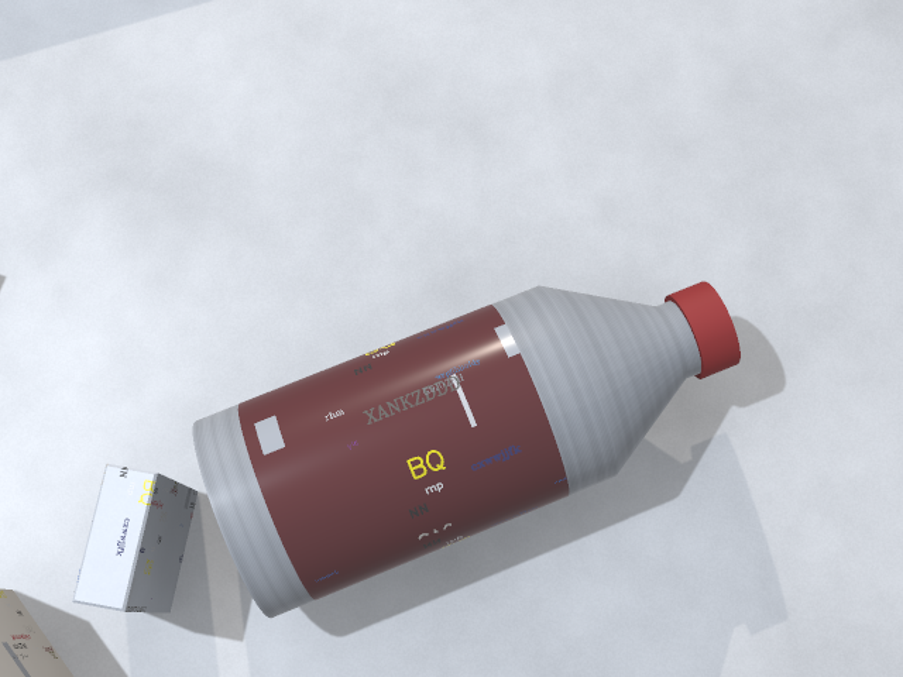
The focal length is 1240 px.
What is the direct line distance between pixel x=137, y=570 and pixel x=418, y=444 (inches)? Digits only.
3.7
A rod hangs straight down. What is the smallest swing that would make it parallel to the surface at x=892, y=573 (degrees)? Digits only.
90
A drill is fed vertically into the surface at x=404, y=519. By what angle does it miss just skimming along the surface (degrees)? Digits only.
46
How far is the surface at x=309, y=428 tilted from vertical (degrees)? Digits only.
68
